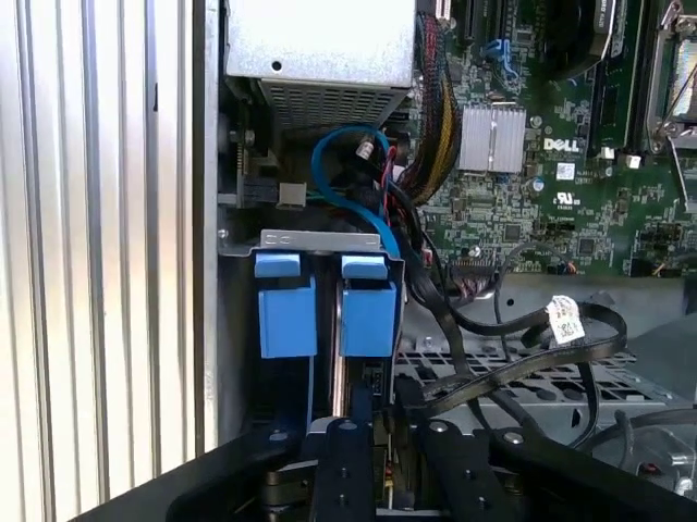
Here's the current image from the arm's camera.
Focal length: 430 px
### Tell me the distance from the camera to the spot at pixel [66, 266]. Give it in millimeters. A rough figure will do.
301

### depth from camera for the spot at pixel [403, 456]
Give it in millimeters. A rough figure will do.
129

### Determine whether the spot at pixel [295, 499] is positioned farther from the camera than the spot at pixel [538, 219].
no

### How far back from the lens is the spot at pixel [157, 113]? Give it in millimeters. A rough figure will do.
292

### Can you tell how far the spot at pixel [237, 221] is from the camera? Give it in millimeters. A rough figure will do.
170

### The spot at pixel [295, 499] from the spot at pixel [66, 266], distance? Give it in millimeters. A rough figure will do.
278

### Can you tell how far the spot at pixel [610, 146] is from the camera? Give it in millimeters. A rough figure will do.
280

### I want to know how far the spot at pixel [157, 113] is from the spot at pixel [237, 221]. Give it in millimeters. A rough figure will do.
173

